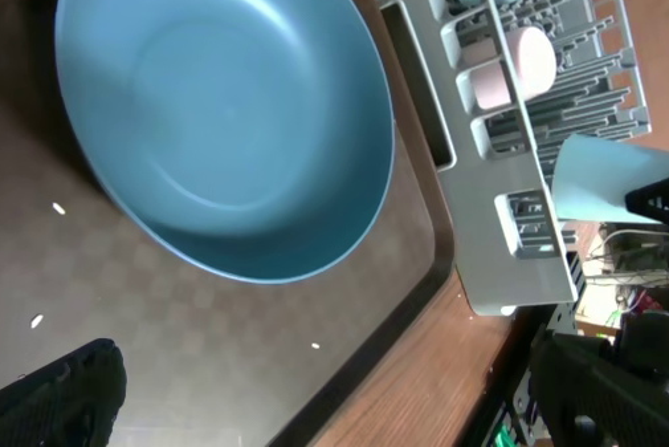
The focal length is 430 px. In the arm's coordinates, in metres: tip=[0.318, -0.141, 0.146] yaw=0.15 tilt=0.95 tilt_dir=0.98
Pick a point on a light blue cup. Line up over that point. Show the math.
Light blue cup: pixel (608, 175)
Where the gripper would land: (105, 321)
Error right in the image ≈ 0.329 m
Error up in the image ≈ 0.109 m
Image right, in the arm's axes = (cos(yaw), sin(yaw)) = (cos(0.15), sin(0.15)) = (0.989, 0.149)
Image up, in the arm's axes = (-sin(yaw), cos(yaw)) = (-0.149, 0.989)
Move = error right × image right + error up × image up = 0.329 × (0.989, 0.149) + 0.109 × (-0.149, 0.989) = (0.309, 0.157) m
Goal = tip + move = (0.318, -0.141) + (0.309, 0.157) = (0.627, 0.016) m
Distance to move = √(0.309² + 0.157²) = 0.347 m
Lined up before the move (within 0.02 m)? 0.347 ≥ 0.02, so no
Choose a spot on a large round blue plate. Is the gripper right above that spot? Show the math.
Large round blue plate: pixel (229, 116)
Where the gripper would land: (105, 321)
Error right in the image ≈ 0.060 m
Error up in the image ≈ 0.120 m
Image right, in the arm's axes = (cos(yaw), sin(yaw)) = (cos(0.15), sin(0.15)) = (0.989, 0.149)
Image up, in the arm's axes = (-sin(yaw), cos(yaw)) = (-0.149, 0.989)
Move = error right × image right + error up × image up = 0.060 × (0.989, 0.149) + 0.120 × (-0.149, 0.989) = (0.041, 0.128) m
Goal = tip + move = (0.318, -0.141) + (0.041, 0.128) = (0.359, -0.013) m
Distance to move = √(0.041² + 0.128²) = 0.134 m
Lined up (within 0.02 m)? 0.134 ≥ 0.02, so no
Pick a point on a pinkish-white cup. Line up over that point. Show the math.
Pinkish-white cup: pixel (535, 63)
Where the gripper would land: (105, 321)
Error right in the image ≈ 0.282 m
Error up in the image ≈ 0.203 m
Image right, in the arm's axes = (cos(yaw), sin(yaw)) = (cos(0.15), sin(0.15)) = (0.989, 0.149)
Image up, in the arm's axes = (-sin(yaw), cos(yaw)) = (-0.149, 0.989)
Move = error right × image right + error up × image up = 0.282 × (0.989, 0.149) + 0.203 × (-0.149, 0.989) = (0.249, 0.243) m
Goal = tip + move = (0.318, -0.141) + (0.249, 0.243) = (0.567, 0.102) m
Distance to move = √(0.249² + 0.243²) = 0.348 m
Lined up before the move (within 0.02 m)? 0.348 ≥ 0.02, so no
